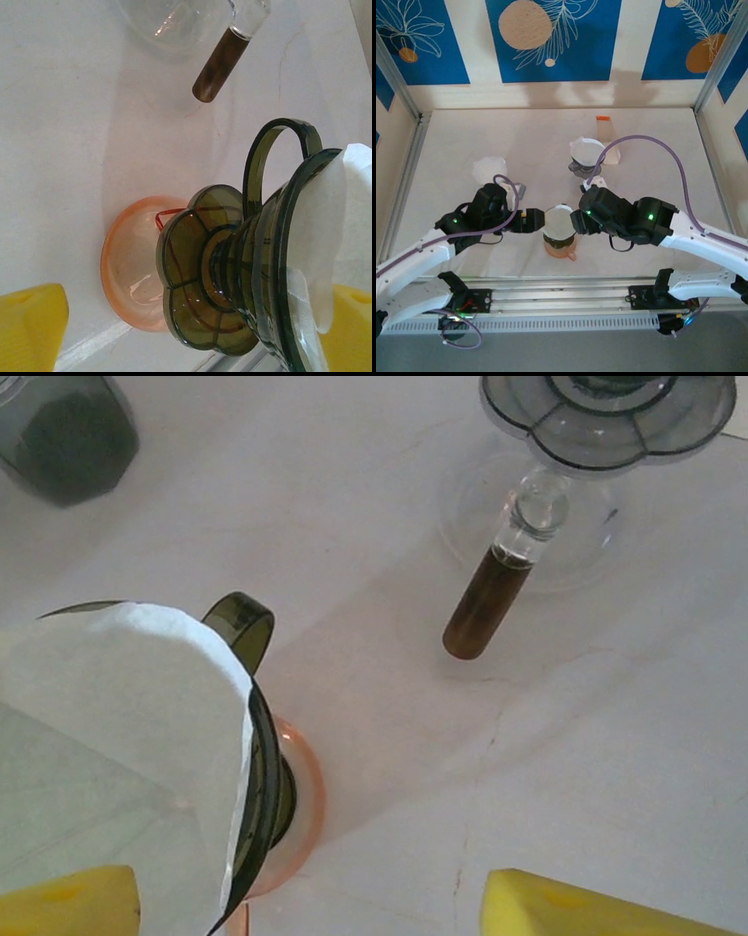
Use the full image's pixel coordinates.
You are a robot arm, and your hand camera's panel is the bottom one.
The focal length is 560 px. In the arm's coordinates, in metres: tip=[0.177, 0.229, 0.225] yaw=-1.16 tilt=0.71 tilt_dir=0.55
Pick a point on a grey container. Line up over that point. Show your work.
Grey container: at (64, 427)
Spot straight below the gripper: (355, 850)
Error right in the image ~ -0.159 m
Error up in the image ~ 0.229 m
Image right, in the arm's axes = (cos(yaw), sin(yaw)) = (cos(-1.16), sin(-1.16)) = (0.399, -0.917)
Image up, in the arm's axes = (-sin(yaw), cos(yaw)) = (0.917, 0.399)
Move = error right * image right + error up * image up = -0.159 * (0.399, -0.917) + 0.229 * (0.917, 0.399) = (0.147, 0.237) m
New position = tip + move = (0.177, 0.229) + (0.147, 0.237) = (0.324, 0.466) m
Length of the move = sqrt(0.147**2 + 0.237**2) = 0.279 m
Lined up already (within 0.02 m)? 0.279 >= 0.02, so no
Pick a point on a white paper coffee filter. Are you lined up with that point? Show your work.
White paper coffee filter: at (92, 768)
Spot straight below the gripper: (355, 850)
Error right in the image ~ -0.086 m
Error up in the image ~ 0.031 m
Image right, in the arm's axes = (cos(yaw), sin(yaw)) = (cos(-1.16), sin(-1.16)) = (0.399, -0.917)
Image up, in the arm's axes = (-sin(yaw), cos(yaw)) = (0.917, 0.399)
Move = error right * image right + error up * image up = -0.086 * (0.399, -0.917) + 0.031 * (0.917, 0.399) = (-0.006, 0.091) m
New position = tip + move = (0.177, 0.229) + (-0.006, 0.091) = (0.171, 0.320) m
Length of the move = sqrt((-0.006)**2 + 0.091**2) = 0.091 m
Lined up (within 0.02 m)? 0.091 >= 0.02, so no
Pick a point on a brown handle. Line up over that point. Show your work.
Brown handle: at (483, 604)
Spot straight below the gripper: (355, 850)
Error right in the image ~ 0.062 m
Error up in the image ~ 0.109 m
Image right, in the arm's axes = (cos(yaw), sin(yaw)) = (cos(-1.16), sin(-1.16)) = (0.399, -0.917)
Image up, in the arm's axes = (-sin(yaw), cos(yaw)) = (0.917, 0.399)
Move = error right * image right + error up * image up = 0.062 * (0.399, -0.917) + 0.109 * (0.917, 0.399) = (0.125, -0.013) m
New position = tip + move = (0.177, 0.229) + (0.125, -0.013) = (0.302, 0.216) m
Length of the move = sqrt(0.125**2 + (-0.013)**2) = 0.126 m
Lined up already (within 0.02 m)? 0.126 >= 0.02, so no
